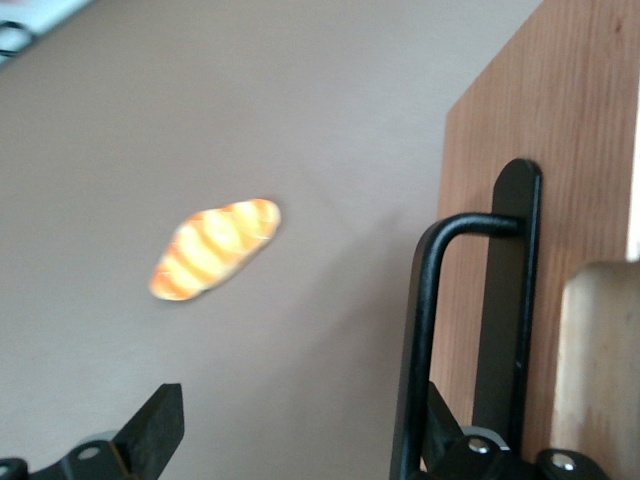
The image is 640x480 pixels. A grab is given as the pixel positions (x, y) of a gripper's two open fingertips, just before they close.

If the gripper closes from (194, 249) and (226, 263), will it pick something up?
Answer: No

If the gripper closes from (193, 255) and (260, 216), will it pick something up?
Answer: No

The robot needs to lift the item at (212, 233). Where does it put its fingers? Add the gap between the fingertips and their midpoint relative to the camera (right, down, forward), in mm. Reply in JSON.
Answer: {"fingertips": [[188, 213], [244, 277]], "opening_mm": 82, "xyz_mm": [-103, 0, 373]}

